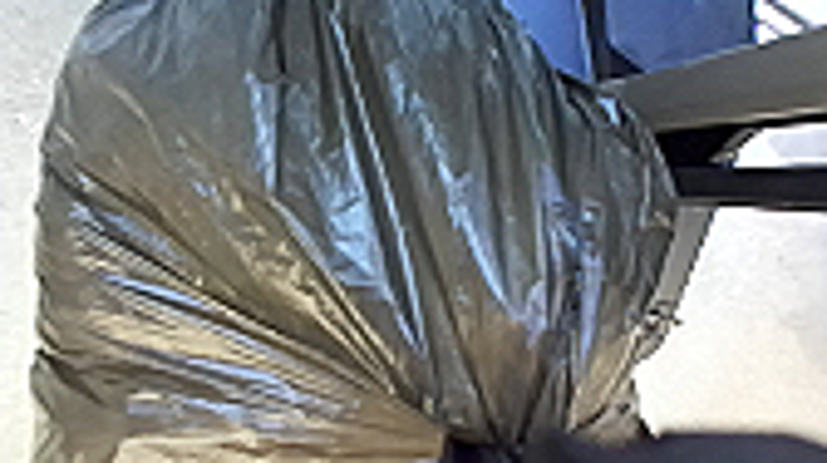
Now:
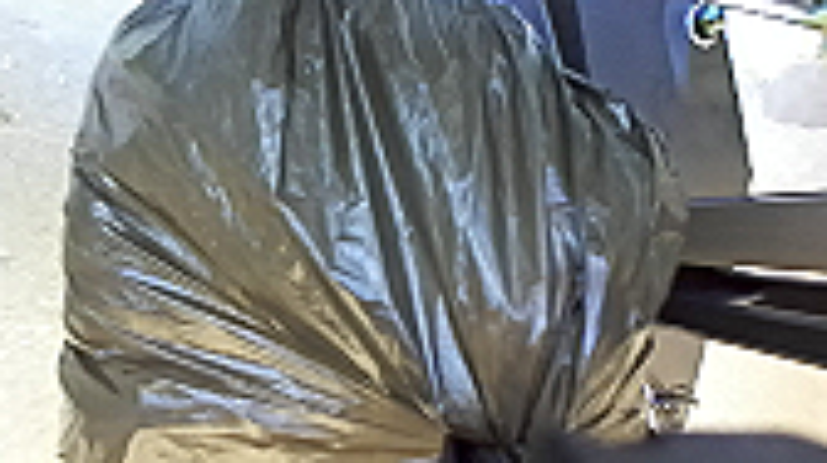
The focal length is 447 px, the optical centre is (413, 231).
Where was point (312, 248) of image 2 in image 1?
moved
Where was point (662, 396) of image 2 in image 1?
[647, 315]
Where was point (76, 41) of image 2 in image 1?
out of view
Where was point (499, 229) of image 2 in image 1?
moved
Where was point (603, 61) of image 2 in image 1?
out of view
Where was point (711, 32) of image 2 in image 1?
out of view
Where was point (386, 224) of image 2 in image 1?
moved
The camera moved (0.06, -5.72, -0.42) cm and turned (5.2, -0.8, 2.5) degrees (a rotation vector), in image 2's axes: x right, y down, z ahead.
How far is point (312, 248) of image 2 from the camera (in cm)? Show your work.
In image 1: it moved, so can't triangulate
Depth: about 13.1 cm
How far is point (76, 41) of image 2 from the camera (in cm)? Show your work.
In image 1: out of view, so can't triangulate
Depth: about 56.4 cm
